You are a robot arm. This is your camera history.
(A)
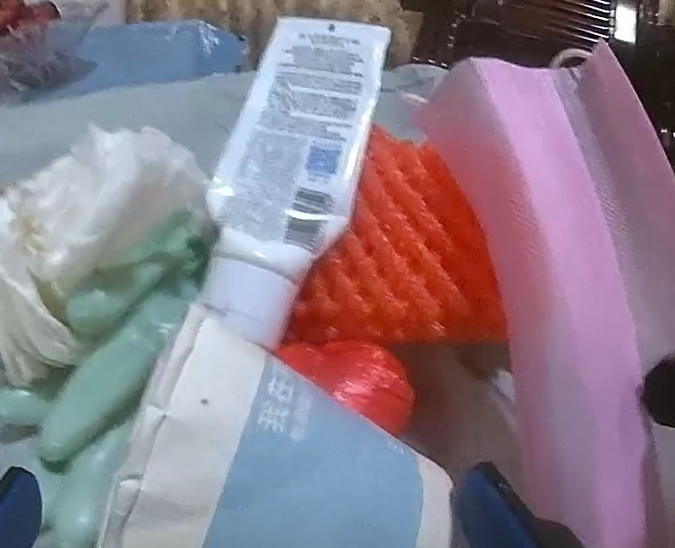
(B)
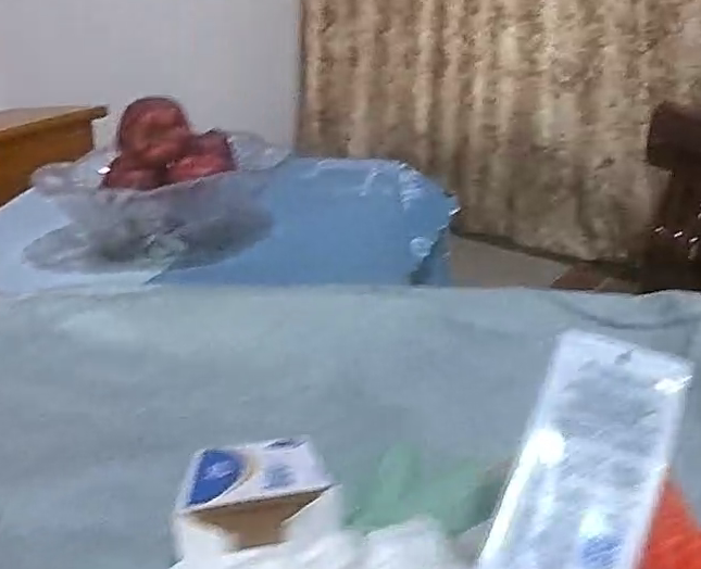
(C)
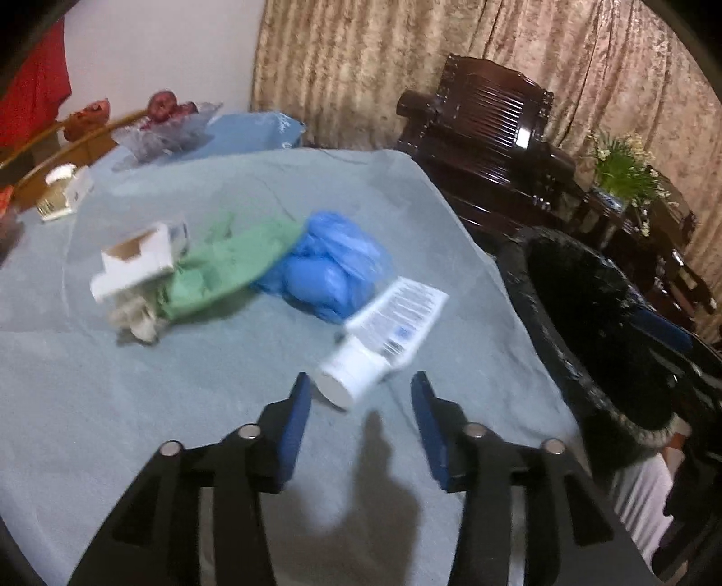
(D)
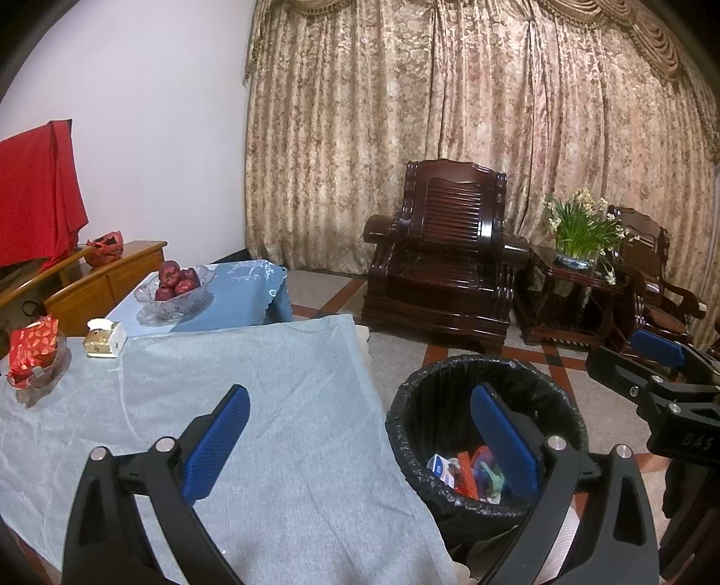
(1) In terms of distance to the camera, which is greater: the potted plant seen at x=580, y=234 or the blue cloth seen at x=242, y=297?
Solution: The potted plant.
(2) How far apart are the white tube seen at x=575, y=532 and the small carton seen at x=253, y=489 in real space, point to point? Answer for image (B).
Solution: 10.8 cm.
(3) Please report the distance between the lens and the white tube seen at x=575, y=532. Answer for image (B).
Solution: 17.5 cm.
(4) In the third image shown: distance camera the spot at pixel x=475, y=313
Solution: 21.5 cm.
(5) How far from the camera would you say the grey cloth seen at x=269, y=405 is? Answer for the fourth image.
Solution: 42.0 cm.
